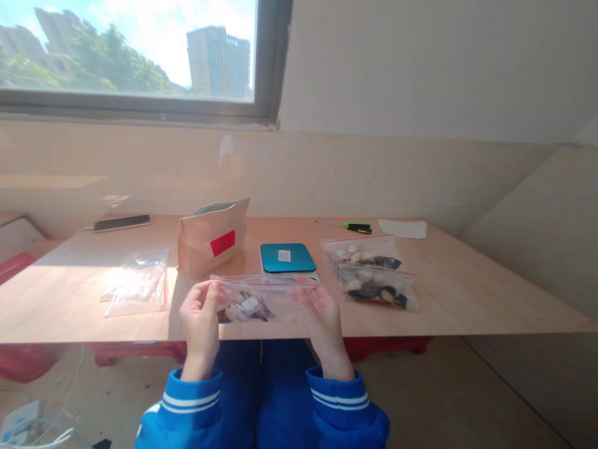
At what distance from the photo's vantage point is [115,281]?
14.35 inches

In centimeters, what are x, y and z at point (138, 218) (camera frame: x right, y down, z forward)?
(-54.5, -2.7, 58.8)

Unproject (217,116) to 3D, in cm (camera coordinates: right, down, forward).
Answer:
(-21.8, -38.6, 50.7)

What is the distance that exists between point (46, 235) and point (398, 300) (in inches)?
43.81

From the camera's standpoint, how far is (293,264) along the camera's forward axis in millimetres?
491

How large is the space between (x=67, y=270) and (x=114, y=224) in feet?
0.777

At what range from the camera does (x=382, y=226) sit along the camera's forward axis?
811mm

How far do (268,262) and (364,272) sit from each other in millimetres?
222

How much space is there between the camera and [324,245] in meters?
0.578

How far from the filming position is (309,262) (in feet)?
1.667

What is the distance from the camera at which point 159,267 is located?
1.374ft

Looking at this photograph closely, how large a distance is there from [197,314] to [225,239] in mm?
208

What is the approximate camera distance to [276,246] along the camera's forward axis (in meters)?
0.548

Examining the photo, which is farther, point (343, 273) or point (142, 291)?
point (343, 273)

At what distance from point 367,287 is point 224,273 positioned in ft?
1.048

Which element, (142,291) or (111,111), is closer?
(142,291)

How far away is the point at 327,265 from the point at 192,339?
0.373 m

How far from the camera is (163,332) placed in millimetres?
308

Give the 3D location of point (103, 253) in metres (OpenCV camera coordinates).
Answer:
(-0.503, 0.100, 0.427)

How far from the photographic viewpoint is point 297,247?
55.8 centimetres
